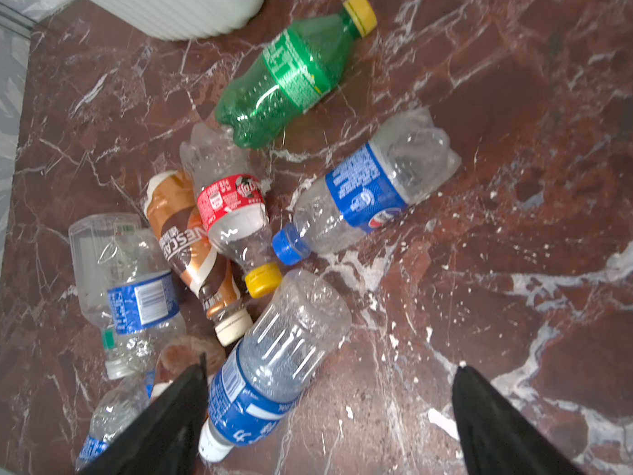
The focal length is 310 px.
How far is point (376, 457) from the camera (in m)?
0.239
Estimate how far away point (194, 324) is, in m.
0.335
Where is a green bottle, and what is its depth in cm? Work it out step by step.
Pixel: (296, 72)
Endpoints: (230, 127), (369, 6)
Apparent size = sqrt((369 - 230)^2 + (127 - 6)^2) = 184 px
Physical size: about 15.1 cm
Distance from the camera = focal length * physical size / apparent size = 310 * 15.1 / 184 = 25.4 cm
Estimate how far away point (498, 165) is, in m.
0.230
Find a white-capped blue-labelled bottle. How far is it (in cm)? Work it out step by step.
Pixel: (262, 379)
Endpoints: (234, 348), (300, 395)
Apparent size = sqrt((300 - 234)^2 + (395 - 348)^2) = 81 px
Physical size: about 6.1 cm
Distance from the camera = focal length * physical size / apparent size = 310 * 6.1 / 81 = 23.3 cm
